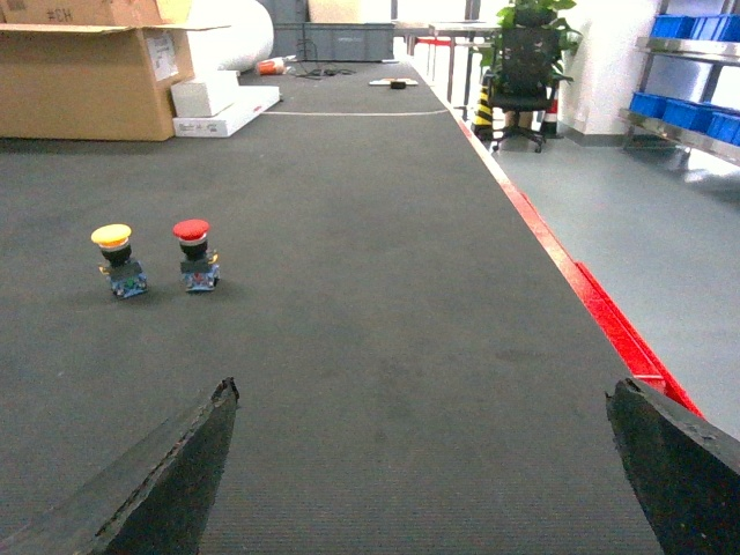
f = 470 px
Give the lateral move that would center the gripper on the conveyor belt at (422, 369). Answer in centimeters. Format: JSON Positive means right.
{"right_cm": 2.8}
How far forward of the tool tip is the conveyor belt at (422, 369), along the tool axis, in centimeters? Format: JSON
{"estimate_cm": 26.1}
